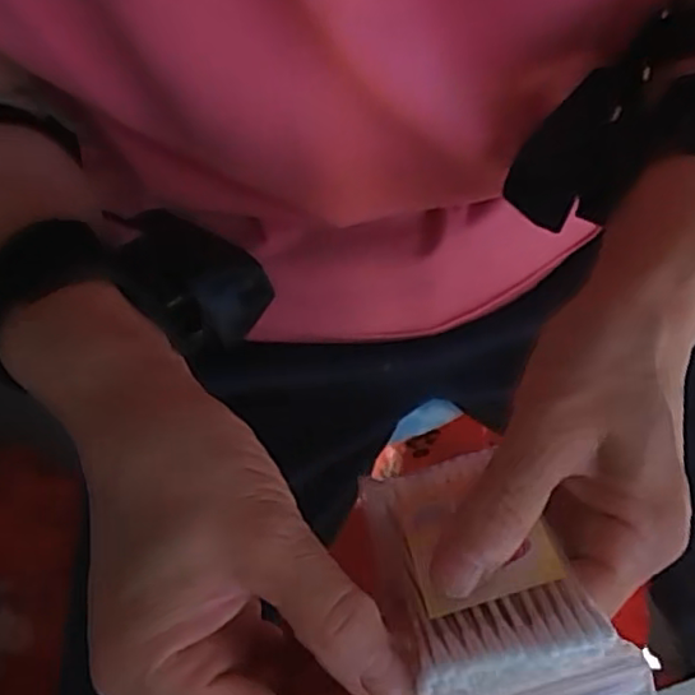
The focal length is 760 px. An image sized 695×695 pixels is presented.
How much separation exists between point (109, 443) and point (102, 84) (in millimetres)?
142

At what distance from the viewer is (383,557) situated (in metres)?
0.241

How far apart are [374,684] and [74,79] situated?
0.748 ft

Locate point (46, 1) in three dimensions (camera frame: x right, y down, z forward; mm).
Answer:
(-93, -106, 242)

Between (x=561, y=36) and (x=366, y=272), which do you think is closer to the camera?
(x=561, y=36)

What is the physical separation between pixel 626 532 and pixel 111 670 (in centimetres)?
14.4

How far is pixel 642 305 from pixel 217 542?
14.1cm

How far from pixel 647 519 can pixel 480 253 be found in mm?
202

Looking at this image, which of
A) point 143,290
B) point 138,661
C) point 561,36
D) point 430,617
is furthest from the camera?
point 561,36

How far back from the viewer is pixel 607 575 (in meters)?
0.213

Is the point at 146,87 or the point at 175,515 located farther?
the point at 146,87

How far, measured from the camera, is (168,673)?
0.186m

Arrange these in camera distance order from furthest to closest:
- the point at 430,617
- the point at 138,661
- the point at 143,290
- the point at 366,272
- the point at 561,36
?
the point at 366,272 → the point at 561,36 → the point at 143,290 → the point at 430,617 → the point at 138,661

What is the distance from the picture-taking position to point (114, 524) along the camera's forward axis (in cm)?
19.6

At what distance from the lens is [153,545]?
0.625ft

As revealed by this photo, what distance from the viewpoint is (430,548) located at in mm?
223

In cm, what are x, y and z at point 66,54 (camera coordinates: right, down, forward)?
(-9.5, -9.9, 26.3)

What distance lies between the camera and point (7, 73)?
0.319 m

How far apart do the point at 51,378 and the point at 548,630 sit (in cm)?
16.2

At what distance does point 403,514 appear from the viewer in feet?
0.767

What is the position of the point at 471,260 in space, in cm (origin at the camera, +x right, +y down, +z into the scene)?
(6.4, -4.3, 39.0)

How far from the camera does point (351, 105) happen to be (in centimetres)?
27.5

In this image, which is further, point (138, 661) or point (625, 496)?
point (625, 496)
